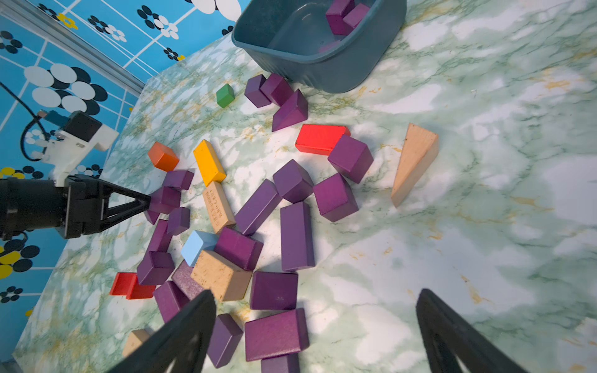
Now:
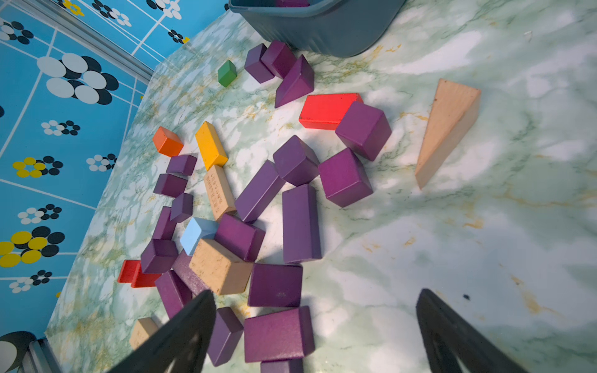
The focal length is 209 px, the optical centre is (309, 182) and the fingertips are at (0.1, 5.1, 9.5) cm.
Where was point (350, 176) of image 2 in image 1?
[340, 196]
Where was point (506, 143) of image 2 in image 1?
[458, 174]
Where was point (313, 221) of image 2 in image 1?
[308, 234]
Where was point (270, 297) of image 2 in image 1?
[269, 301]
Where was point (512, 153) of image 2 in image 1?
[463, 181]
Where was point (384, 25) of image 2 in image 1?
[368, 70]
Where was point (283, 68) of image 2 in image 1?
[280, 97]
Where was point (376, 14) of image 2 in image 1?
[362, 65]
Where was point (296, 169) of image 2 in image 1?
[294, 189]
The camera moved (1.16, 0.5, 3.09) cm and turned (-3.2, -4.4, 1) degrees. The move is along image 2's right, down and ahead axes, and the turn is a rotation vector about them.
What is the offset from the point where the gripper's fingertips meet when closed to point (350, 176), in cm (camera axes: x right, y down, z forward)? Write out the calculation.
In image 1: (340, 196)
Lens distortion: small
Corrected for the turn = (340, 196) rotated by (3.2, 4.4, -1) degrees = (357, 184)
Parallax in y = 184 − 176 = 8 px, too small to triangulate
Depth ≈ 14.7 cm
Right of the camera = (x − centre x) × depth / focal length = (350 − 309) × 14.7 / 209 = 2.9 cm
Down from the camera = (y − centre y) × depth / focal length = (176 − 182) × 14.7 / 209 = -0.4 cm
From the fingertips = (right, down, depth) − fingertips = (2.9, -0.4, 14.7) − (0.1, 5.1, 9.5) = (2.8, -5.5, 5.2) cm
Between the fingers? no
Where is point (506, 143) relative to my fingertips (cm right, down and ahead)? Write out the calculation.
In image 1: (458, 174)
Lens distortion: small
Corrected for the turn = (458, 174) rotated by (3.2, 4.4, -1) degrees = (484, 158)
Parallax in x = 484 − 506 = -22 px
Pixels from centre = 484 − 309 = 175 px
Depth = (focal length × move right − pixels from centre × move ahead) / parallax = (209 × 1.16 − 175 × 3.09) / (-22) = (242.44 − 540.75) / (-22) = -298.31 / (-22) = 13.6 cm
Right of the camera = (x − centre x) × depth / focal length = (506 − 309) × 13.6 / 209 = 12.8 cm
Down from the camera = (y − centre y) × depth / focal length = (143 − 182) × 13.6 / 209 = -2.5 cm
From the fingertips = (right, down, depth) − fingertips = (12.8, -2.5, 13.6) − (0.1, 5.1, 9.5) = (12.7, -7.6, 4.1) cm
Between the fingers? no
